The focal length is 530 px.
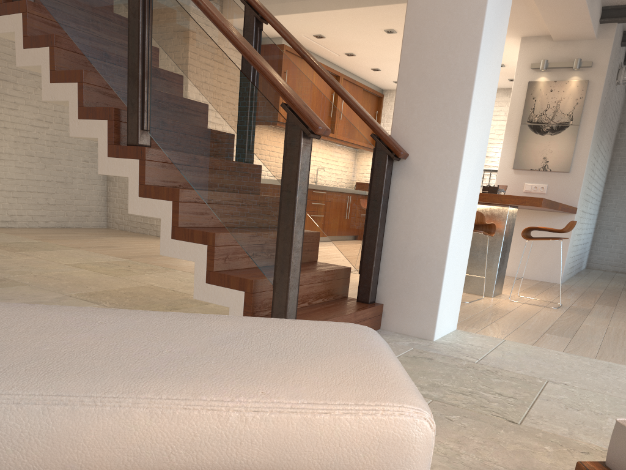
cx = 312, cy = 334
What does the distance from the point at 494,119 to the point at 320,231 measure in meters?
3.61

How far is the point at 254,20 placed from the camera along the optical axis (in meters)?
3.32

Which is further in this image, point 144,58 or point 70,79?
point 70,79

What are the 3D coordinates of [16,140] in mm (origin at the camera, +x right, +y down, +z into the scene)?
(-3637, -2375, 6531)

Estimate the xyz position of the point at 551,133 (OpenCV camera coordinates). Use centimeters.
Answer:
(283, -239, 633)

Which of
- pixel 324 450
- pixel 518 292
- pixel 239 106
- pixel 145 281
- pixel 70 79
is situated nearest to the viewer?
pixel 324 450

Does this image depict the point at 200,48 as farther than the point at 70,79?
No

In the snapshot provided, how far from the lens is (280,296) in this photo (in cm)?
247

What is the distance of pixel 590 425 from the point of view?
82.2 inches

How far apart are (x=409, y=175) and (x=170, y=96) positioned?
4.45 ft

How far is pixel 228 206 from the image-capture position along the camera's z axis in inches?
102

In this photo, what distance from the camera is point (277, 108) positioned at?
338cm

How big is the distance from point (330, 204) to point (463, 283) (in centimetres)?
99

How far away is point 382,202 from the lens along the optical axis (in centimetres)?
308

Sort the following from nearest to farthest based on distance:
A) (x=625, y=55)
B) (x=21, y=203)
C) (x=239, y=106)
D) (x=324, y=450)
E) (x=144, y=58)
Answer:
(x=324, y=450) < (x=239, y=106) < (x=144, y=58) < (x=21, y=203) < (x=625, y=55)

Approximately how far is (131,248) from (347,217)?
3487 millimetres

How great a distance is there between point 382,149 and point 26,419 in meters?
2.72

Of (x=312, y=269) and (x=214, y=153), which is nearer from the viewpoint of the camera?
(x=214, y=153)

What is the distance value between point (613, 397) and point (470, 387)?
2.24ft

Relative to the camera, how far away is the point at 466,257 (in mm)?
3354

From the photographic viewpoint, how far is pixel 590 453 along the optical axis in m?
1.84

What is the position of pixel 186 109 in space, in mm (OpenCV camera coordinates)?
(-621, -1106, 2621)

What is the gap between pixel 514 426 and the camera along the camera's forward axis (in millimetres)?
2000
